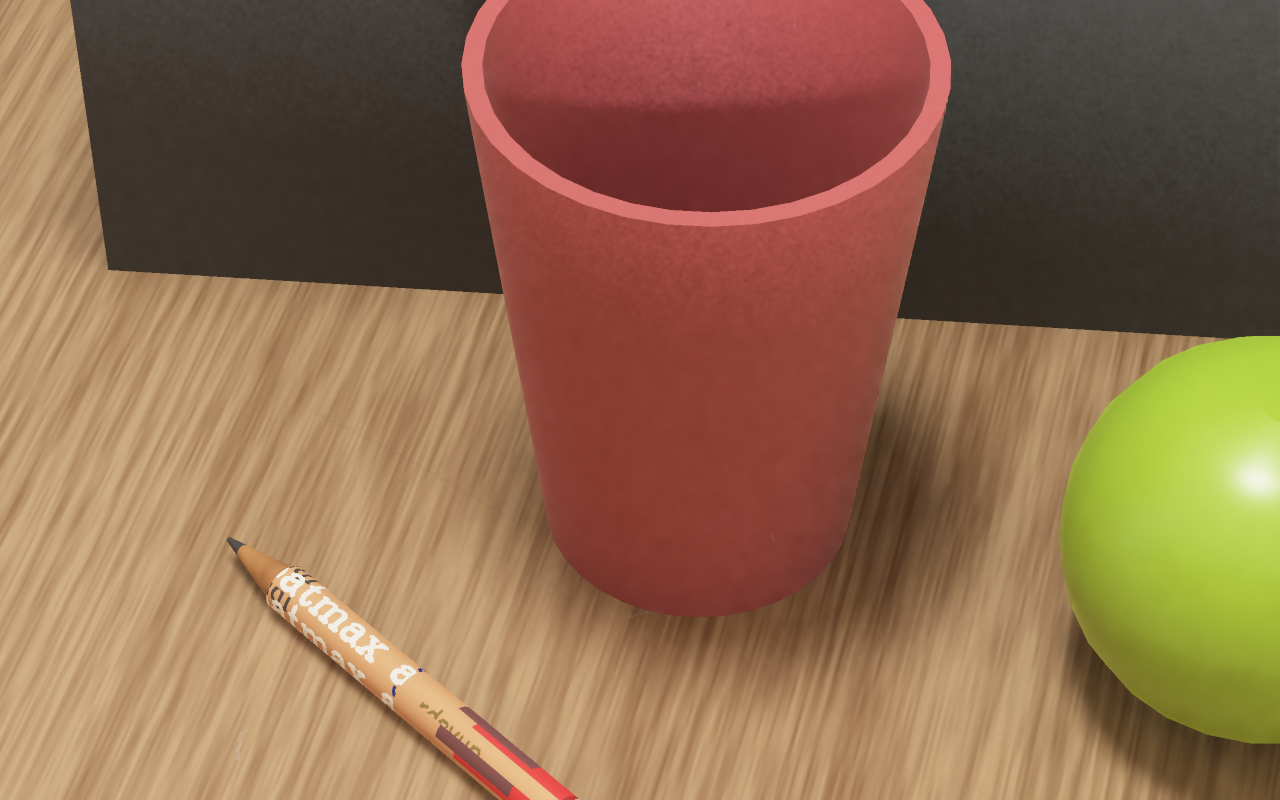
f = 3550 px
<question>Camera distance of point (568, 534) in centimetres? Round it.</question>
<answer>Roughly 56 centimetres.</answer>
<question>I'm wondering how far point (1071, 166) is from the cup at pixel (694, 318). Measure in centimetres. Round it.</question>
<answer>It comes to 10 centimetres.</answer>
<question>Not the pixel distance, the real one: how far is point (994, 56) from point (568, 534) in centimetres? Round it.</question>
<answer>Somewhere around 10 centimetres.</answer>
